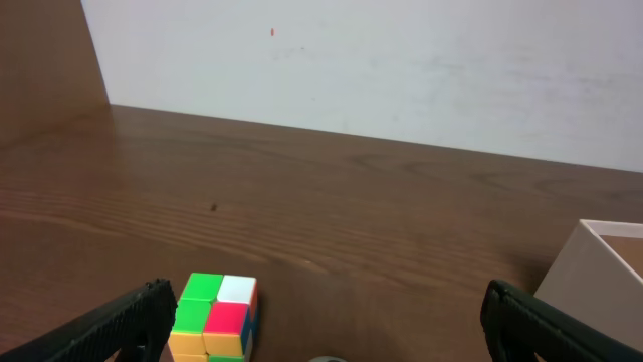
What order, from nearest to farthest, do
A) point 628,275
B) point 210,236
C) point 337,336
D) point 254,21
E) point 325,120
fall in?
1. point 628,275
2. point 337,336
3. point 210,236
4. point 254,21
5. point 325,120

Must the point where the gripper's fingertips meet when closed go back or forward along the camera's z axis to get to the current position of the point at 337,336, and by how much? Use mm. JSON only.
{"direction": "forward", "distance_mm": 170}

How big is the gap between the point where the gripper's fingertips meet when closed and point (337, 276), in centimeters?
23.2

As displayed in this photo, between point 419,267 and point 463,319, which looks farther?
point 419,267

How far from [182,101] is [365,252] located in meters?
0.497

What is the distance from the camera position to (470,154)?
58.0cm

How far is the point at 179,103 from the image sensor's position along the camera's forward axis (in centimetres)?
64.7

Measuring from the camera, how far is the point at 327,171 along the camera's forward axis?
1.616ft

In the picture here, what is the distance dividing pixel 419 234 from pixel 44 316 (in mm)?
362

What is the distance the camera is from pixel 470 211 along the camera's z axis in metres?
0.428

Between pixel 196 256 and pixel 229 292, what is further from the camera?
pixel 196 256

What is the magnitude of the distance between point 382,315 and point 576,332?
238 millimetres

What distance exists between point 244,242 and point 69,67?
52.0cm

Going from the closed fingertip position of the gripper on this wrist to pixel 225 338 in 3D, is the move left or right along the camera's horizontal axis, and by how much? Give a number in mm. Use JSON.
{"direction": "left", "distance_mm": 62}

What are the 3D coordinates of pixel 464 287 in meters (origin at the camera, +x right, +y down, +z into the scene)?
(0.138, 0.104, 0.318)

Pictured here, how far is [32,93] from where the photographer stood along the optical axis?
52.9 centimetres

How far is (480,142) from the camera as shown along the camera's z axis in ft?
1.911

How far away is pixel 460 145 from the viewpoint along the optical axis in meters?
0.592

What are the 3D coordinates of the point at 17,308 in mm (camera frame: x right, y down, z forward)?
(-251, 104, 265)

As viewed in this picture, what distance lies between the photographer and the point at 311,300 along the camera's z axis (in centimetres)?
29.3

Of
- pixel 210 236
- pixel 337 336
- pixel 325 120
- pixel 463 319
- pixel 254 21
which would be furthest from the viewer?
pixel 325 120

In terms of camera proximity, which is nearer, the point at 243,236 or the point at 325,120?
the point at 243,236

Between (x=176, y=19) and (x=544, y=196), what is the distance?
66.3 cm

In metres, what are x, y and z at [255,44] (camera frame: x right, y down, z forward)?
(-0.118, -0.237, 0.565)

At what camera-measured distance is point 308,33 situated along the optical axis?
1.772ft

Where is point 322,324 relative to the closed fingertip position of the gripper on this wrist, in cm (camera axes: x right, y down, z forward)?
(-0.1, 8.6, 17.8)

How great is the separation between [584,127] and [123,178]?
721mm
